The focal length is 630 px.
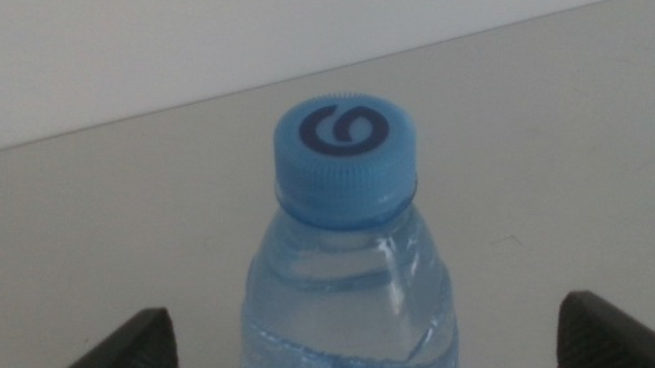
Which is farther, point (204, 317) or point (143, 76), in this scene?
point (143, 76)

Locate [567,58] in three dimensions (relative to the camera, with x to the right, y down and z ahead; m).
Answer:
(0.193, -0.101, 0.498)

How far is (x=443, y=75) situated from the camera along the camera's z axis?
0.483m

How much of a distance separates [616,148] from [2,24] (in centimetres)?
38.4

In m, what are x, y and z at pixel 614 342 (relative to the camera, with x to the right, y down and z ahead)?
(0.044, 0.024, 0.093)

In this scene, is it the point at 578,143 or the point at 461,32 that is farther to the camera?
the point at 461,32

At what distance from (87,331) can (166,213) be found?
86mm

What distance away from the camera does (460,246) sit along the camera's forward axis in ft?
1.091

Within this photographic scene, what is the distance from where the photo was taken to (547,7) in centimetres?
54.0

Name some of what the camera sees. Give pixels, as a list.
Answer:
- bottle [351, 284]

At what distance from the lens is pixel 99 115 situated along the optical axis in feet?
1.444

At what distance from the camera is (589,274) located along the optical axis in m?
0.313

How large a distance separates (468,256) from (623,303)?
7.7 centimetres

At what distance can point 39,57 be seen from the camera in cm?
39.9

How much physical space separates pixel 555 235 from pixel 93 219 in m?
0.258

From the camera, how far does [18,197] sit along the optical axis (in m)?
0.382

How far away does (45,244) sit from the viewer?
13.72 inches

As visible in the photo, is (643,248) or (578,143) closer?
(643,248)
